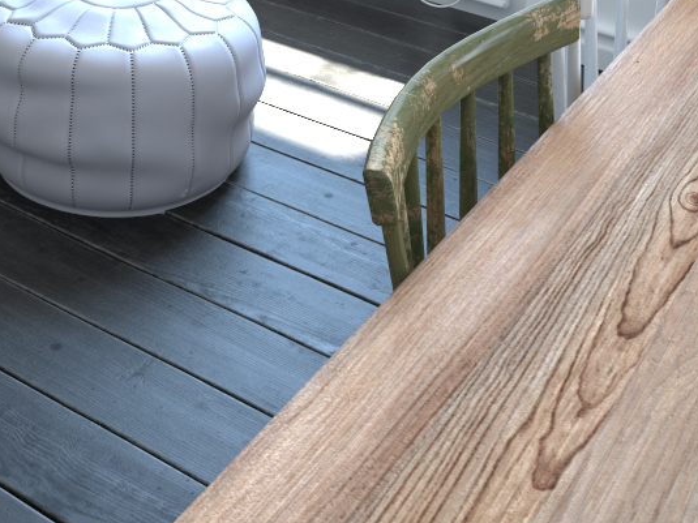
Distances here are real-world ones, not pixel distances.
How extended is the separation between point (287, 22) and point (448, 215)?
3.19 ft

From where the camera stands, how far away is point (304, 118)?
2.66m

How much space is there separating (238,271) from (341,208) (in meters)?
0.31

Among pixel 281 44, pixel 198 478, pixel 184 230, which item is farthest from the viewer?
pixel 281 44

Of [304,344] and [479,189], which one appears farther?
[479,189]

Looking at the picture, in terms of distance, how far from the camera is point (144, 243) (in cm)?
218

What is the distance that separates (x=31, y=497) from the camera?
1.66 meters

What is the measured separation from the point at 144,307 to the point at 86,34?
0.52m

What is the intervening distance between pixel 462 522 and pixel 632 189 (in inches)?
17.9

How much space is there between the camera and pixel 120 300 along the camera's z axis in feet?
6.67

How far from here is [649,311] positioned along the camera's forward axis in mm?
945

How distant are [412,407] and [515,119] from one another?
201cm

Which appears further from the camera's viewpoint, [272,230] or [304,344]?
[272,230]

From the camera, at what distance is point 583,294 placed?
0.95 meters

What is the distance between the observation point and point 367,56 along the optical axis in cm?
296

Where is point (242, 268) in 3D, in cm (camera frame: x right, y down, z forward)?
(-20, 1, 215)

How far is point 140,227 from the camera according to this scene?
222 cm

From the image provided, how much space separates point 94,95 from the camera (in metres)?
2.05

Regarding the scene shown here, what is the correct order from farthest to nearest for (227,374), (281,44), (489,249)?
(281,44)
(227,374)
(489,249)

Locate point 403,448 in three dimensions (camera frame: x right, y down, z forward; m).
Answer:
(0.03, 0.12, 0.79)

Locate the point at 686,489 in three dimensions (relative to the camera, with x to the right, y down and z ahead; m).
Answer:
(0.21, 0.14, 0.79)

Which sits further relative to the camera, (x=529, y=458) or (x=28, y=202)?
(x=28, y=202)

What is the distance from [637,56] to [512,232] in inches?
17.1
